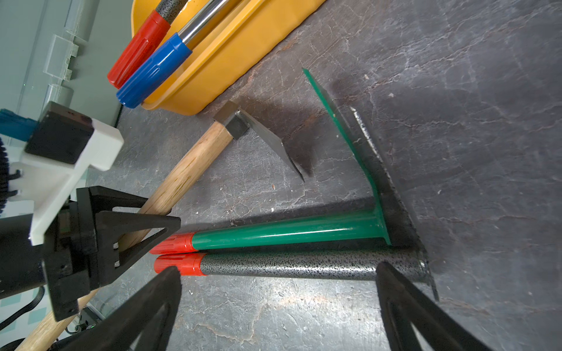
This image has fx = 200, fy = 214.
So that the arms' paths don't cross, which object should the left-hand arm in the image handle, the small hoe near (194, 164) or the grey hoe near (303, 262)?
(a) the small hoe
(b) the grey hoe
(a) the small hoe
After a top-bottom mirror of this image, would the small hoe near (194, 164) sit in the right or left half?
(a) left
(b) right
(a) left
